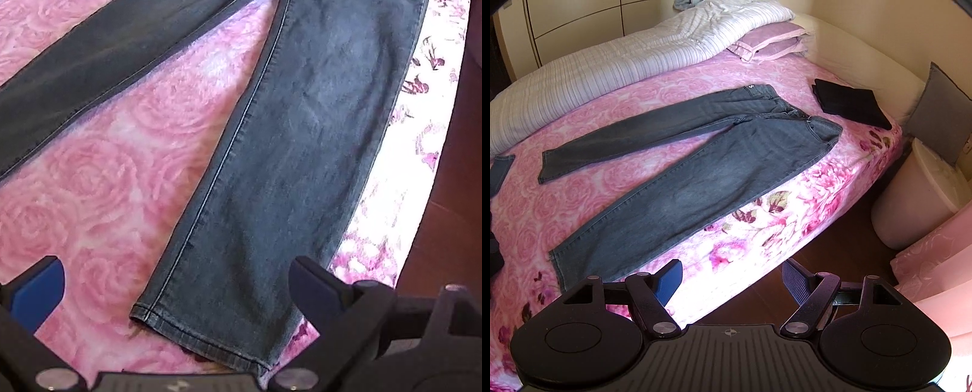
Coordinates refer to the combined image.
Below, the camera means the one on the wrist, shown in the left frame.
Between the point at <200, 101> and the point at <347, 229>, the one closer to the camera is the point at <347, 229>.
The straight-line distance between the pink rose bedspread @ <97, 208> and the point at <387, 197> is 32.3 centimeters.
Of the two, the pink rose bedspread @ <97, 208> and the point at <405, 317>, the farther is the pink rose bedspread @ <97, 208>.
